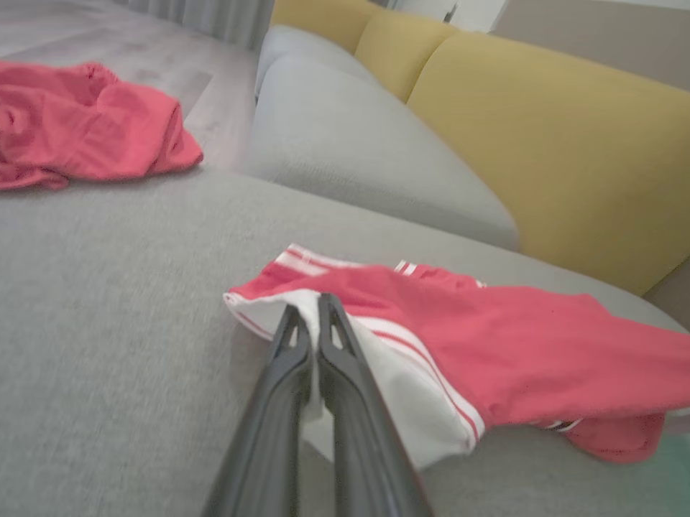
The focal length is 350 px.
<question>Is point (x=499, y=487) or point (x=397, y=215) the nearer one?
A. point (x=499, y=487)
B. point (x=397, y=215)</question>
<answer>A</answer>
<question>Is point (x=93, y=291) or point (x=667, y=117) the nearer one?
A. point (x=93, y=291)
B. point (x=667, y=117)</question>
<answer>A</answer>
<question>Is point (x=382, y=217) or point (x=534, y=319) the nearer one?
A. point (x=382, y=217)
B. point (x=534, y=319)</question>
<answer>B</answer>
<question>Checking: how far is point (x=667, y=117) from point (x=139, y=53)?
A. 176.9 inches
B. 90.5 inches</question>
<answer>B</answer>
